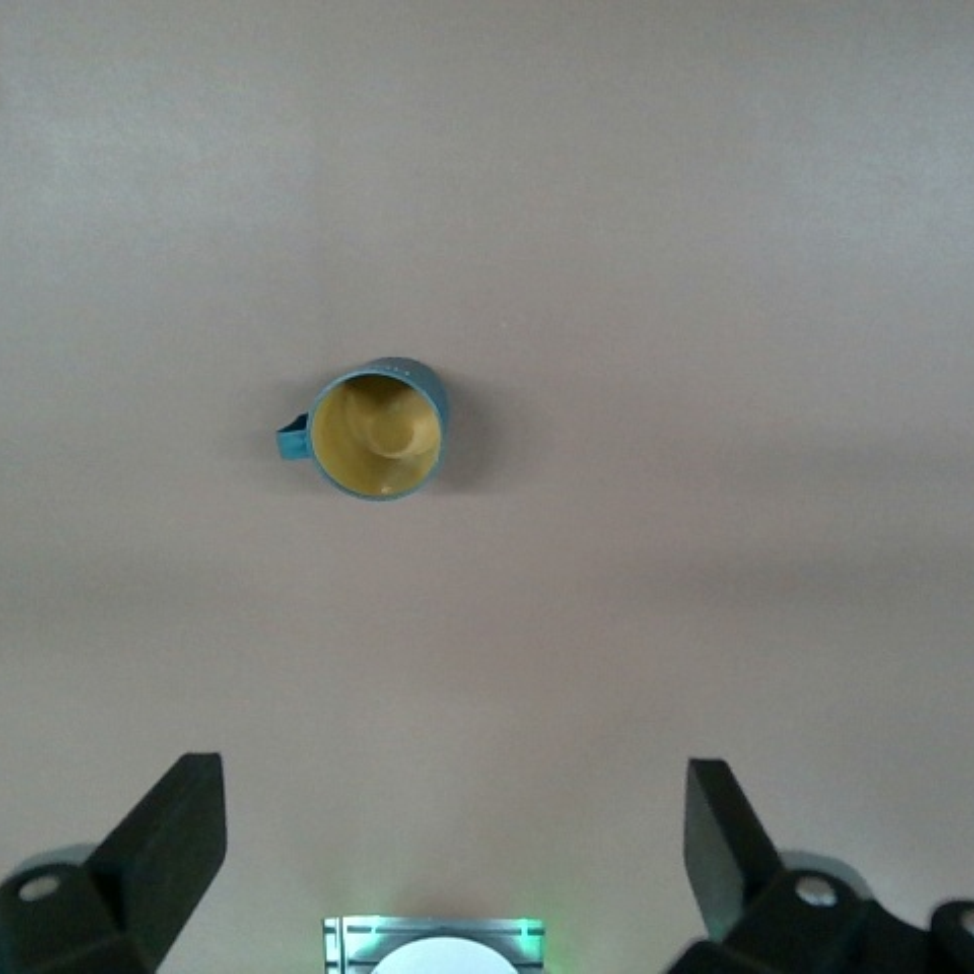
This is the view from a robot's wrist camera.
the cup L/R of the gripper: left
fingertip-to-handle distance (cm): 36.6
the cup up/down offset (gripper frame) (cm; use signs: + is down): -5.5
